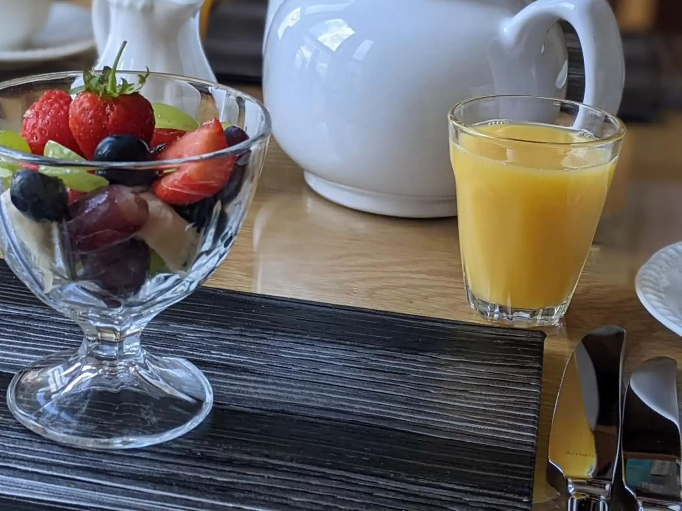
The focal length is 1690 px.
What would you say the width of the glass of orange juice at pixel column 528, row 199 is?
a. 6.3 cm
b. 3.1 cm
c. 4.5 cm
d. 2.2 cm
a
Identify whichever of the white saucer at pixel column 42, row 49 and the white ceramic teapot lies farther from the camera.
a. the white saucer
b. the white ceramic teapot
a
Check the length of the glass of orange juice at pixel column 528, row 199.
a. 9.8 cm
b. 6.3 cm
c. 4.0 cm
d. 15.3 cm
a
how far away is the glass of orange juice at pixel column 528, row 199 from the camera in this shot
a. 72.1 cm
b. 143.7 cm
a
